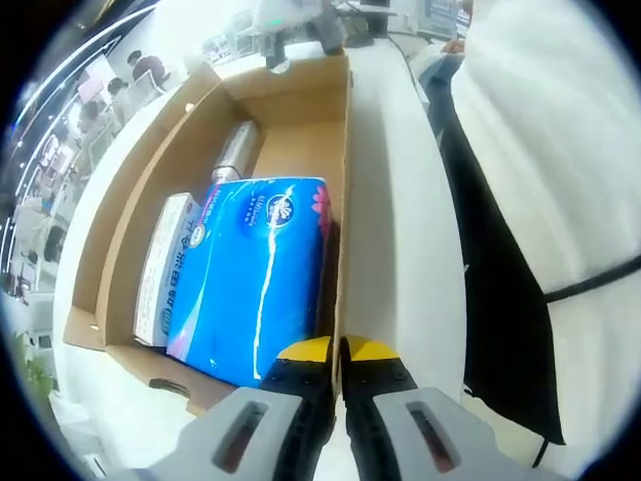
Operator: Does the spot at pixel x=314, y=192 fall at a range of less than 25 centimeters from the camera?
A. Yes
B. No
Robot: A.
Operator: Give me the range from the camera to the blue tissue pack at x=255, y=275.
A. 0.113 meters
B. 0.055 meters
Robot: A.
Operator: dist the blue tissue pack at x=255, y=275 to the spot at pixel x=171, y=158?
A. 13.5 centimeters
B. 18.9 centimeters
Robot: A.
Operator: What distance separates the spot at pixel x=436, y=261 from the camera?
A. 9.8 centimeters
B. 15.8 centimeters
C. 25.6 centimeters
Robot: B.
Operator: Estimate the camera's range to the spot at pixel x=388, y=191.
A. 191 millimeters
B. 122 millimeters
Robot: A.
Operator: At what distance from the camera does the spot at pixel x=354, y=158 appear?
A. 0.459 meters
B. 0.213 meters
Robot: B.
